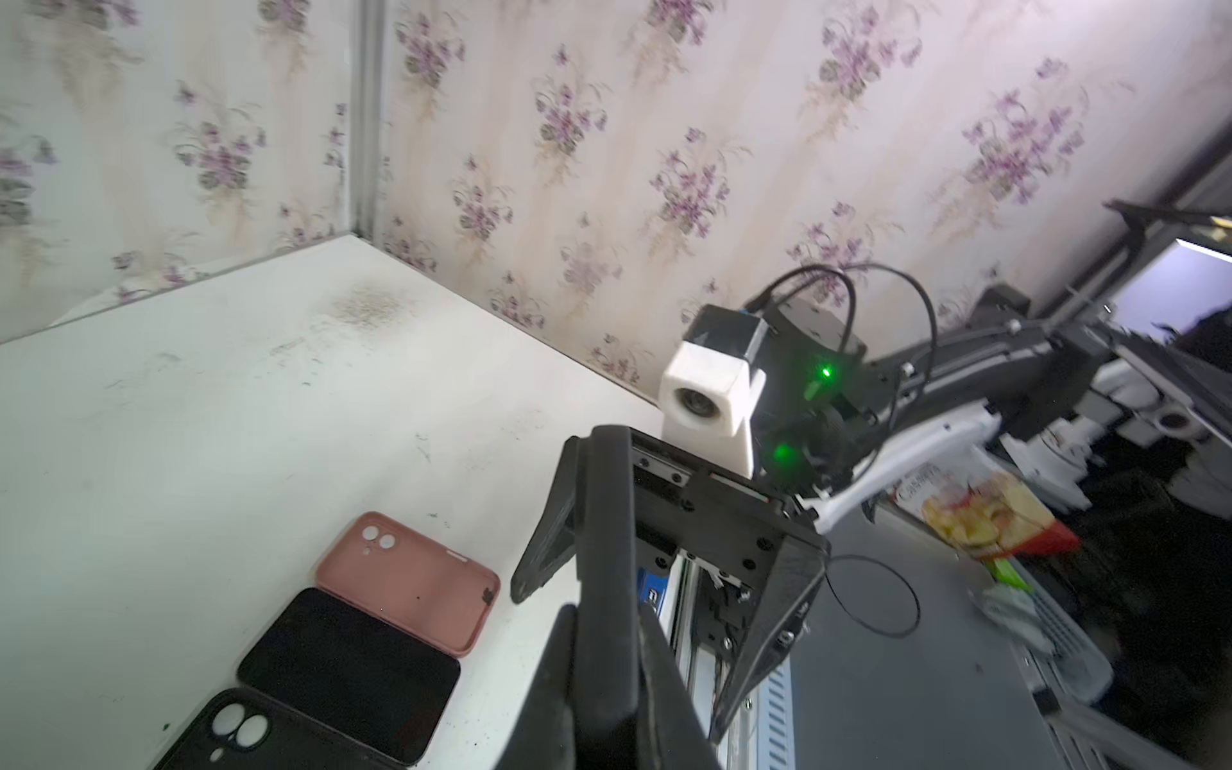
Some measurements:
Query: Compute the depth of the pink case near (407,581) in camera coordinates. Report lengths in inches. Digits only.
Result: 15.7
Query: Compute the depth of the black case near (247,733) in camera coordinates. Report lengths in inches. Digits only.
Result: 11.6
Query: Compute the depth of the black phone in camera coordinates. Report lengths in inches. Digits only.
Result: 13.2
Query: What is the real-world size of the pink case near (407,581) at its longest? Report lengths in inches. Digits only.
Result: 6.1
